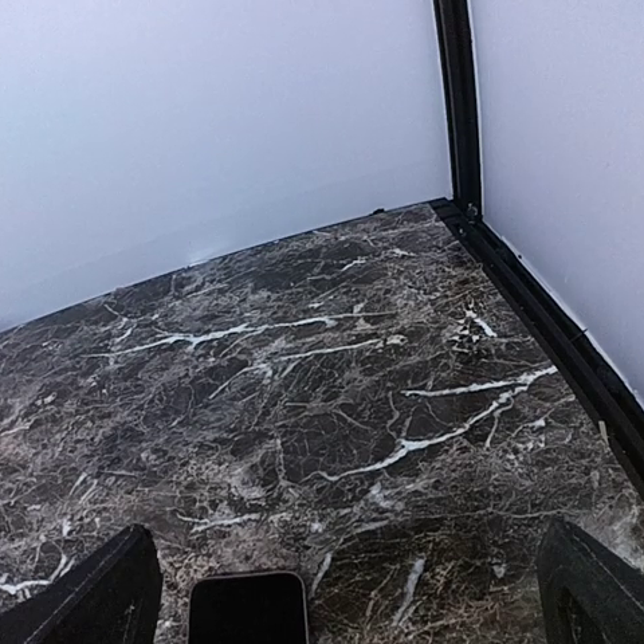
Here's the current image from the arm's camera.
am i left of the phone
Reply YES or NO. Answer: NO
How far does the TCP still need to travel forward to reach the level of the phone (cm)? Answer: 7.0
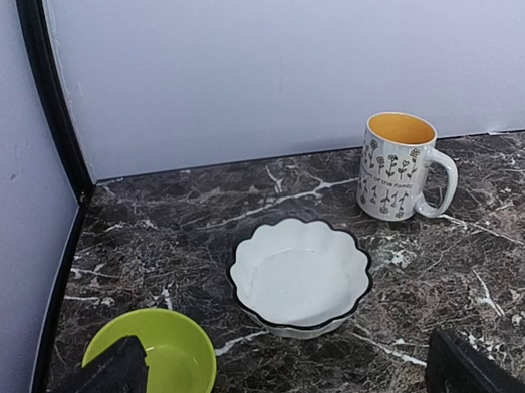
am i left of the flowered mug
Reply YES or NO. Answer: YES
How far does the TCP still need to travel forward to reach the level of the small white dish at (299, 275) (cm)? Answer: 21.9
